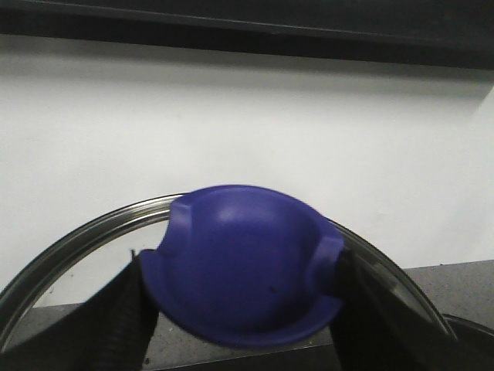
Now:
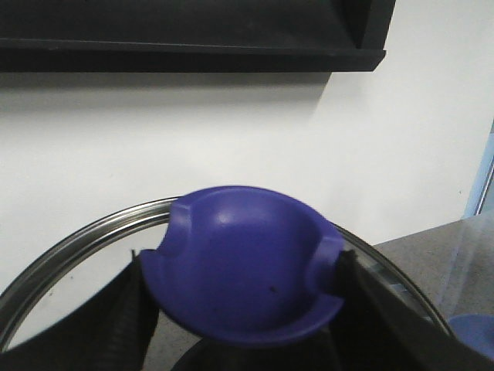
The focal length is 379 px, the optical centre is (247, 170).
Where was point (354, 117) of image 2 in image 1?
out of view
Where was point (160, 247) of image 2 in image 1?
on the gripper
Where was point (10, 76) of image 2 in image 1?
[213, 53]
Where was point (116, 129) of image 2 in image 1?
[287, 109]
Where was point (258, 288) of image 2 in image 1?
moved
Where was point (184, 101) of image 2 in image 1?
[351, 88]
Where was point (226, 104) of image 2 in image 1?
[390, 94]
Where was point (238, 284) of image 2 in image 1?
moved
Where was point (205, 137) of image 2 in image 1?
[362, 126]
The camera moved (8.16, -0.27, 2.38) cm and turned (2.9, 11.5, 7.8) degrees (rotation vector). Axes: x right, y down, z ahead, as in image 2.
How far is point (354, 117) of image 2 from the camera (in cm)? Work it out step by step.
Same point in image 1: out of view, so can't triangulate
Depth by eye ~ 52.2 cm
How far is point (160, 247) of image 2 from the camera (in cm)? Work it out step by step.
Same point in image 1: it moves with the camera, so can't triangulate
Depth by eye ~ 11.0 cm
